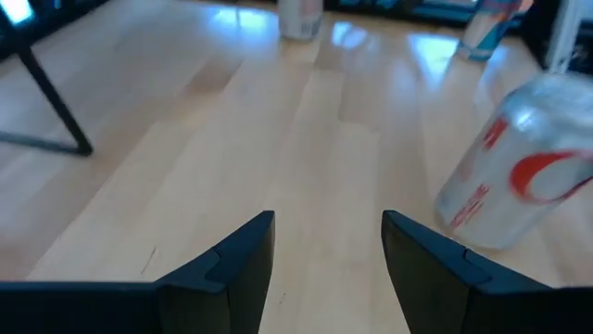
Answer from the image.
Operator: Report the point-to-point distance between the spot at pixel 27,148 and the spot at pixel 275,256.
(a) 260 mm (b) 549 mm
Robot: a
Operator: distance from camera to the spot at pixel 275,256?
(a) 105 mm (b) 223 mm
Robot: b
Operator: Tell me how far into the scene the spot at pixel 430,214 sits, measured from the camera.
(a) 255 mm (b) 423 mm (c) 701 mm (d) 1162 mm
Robot: a
Operator: Work out whether the spot at pixel 27,148 or the spot at pixel 37,34 is the more distant one.
(a) the spot at pixel 37,34 (b) the spot at pixel 27,148
Robot: a
